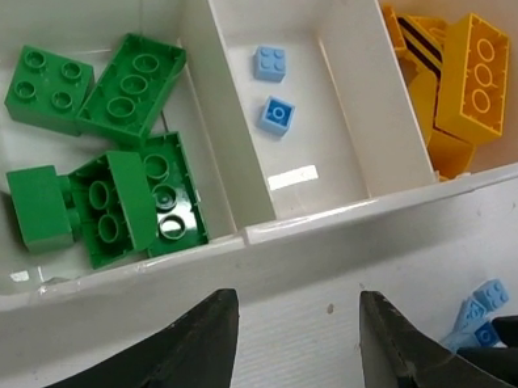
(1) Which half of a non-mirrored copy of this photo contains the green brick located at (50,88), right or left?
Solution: left
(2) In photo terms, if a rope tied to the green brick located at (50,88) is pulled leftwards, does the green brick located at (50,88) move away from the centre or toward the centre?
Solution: away from the centre
